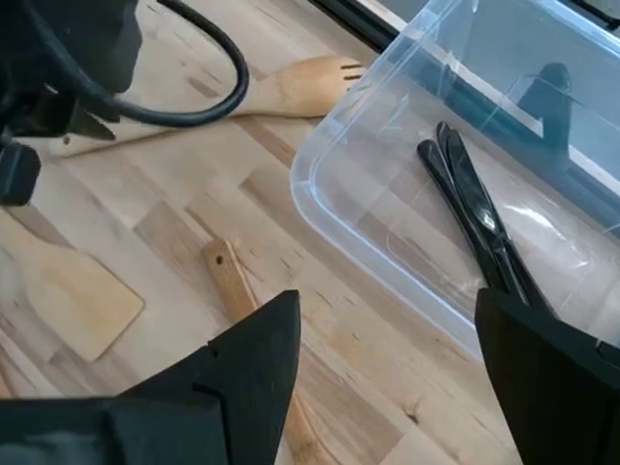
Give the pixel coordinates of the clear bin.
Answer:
(361, 246)

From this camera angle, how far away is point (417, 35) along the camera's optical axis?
231mm

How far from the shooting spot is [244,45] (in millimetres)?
415

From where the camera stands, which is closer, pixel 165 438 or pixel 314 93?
pixel 165 438

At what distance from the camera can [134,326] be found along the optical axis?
369mm

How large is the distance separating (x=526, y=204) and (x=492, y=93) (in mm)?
99

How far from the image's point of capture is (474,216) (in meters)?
0.344

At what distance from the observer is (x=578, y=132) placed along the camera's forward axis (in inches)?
11.45

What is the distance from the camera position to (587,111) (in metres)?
0.267

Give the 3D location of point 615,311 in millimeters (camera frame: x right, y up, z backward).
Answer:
(252, -66, -317)

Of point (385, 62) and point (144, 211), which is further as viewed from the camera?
point (144, 211)

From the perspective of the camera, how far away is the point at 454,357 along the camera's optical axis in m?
0.329

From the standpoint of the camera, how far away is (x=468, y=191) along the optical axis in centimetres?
34.9

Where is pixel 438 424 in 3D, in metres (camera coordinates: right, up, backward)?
(0.102, -0.152, -0.319)

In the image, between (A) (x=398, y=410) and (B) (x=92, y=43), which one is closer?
(B) (x=92, y=43)

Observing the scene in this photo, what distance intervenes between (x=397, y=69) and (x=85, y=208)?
1.012 feet

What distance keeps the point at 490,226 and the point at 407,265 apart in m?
0.077

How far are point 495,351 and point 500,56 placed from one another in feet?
0.851
